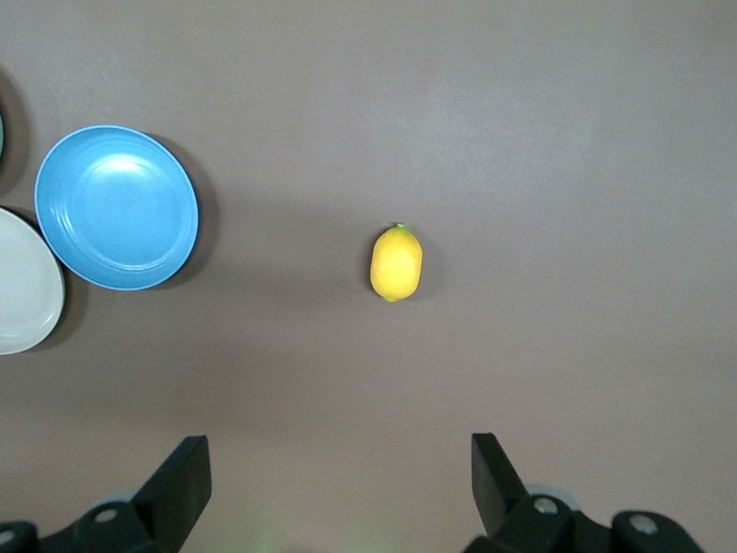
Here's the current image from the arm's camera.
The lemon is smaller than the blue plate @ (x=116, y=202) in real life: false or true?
true
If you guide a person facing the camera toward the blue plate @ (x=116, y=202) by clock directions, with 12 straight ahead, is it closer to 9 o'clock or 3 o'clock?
3 o'clock
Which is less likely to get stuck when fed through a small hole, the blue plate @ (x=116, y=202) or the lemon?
the lemon
